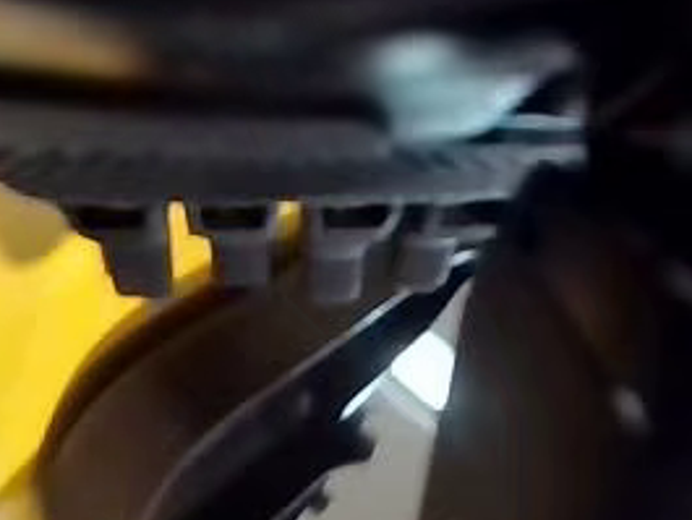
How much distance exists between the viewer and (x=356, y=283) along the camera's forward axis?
0.136m

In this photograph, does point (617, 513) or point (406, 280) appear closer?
point (617, 513)

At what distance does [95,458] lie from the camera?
220 mm

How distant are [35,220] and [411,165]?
99mm

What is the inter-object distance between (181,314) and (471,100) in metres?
0.177

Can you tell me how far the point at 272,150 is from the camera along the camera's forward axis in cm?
7.1

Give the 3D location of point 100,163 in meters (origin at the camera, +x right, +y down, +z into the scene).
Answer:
(-0.024, -0.009, 0.076)

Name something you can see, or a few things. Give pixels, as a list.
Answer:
- housing [194,453]

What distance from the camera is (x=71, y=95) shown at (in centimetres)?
6.0

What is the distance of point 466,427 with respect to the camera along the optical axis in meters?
0.062

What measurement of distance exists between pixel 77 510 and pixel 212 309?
7.4 centimetres

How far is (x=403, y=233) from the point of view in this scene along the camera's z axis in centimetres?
12.6

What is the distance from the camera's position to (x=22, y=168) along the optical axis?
0.077 metres

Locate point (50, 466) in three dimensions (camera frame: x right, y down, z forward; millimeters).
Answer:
(-91, 63, 228)

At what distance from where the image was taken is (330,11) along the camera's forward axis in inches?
2.06

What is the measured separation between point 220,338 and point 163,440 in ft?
0.110
